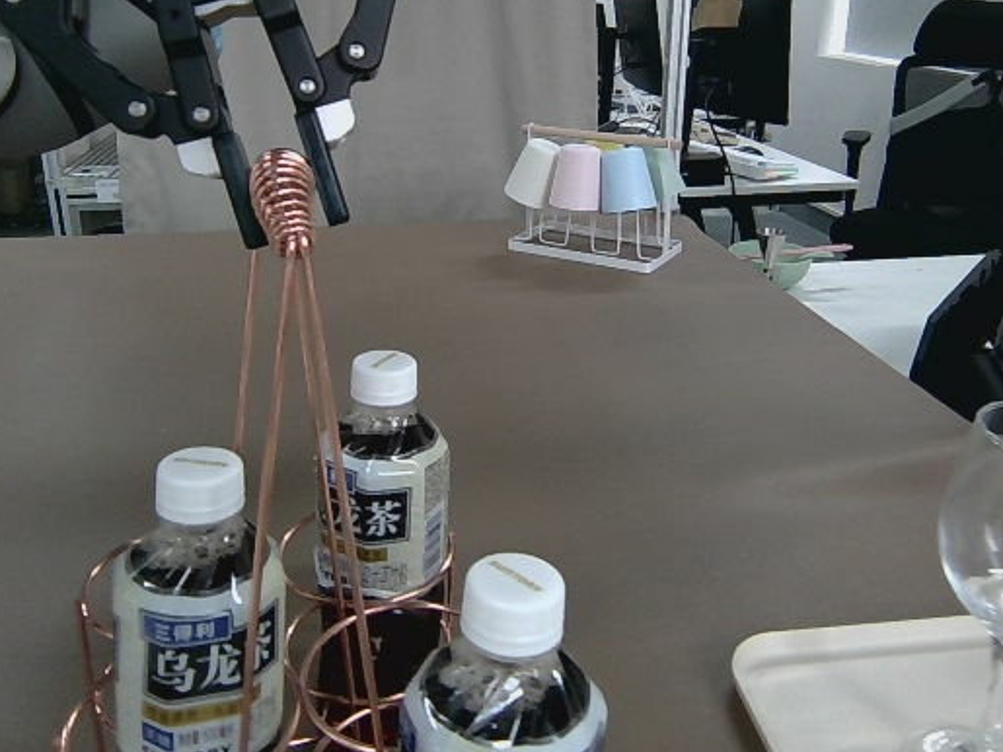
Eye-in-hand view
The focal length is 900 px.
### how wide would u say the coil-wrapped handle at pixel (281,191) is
Around 1.9 centimeters

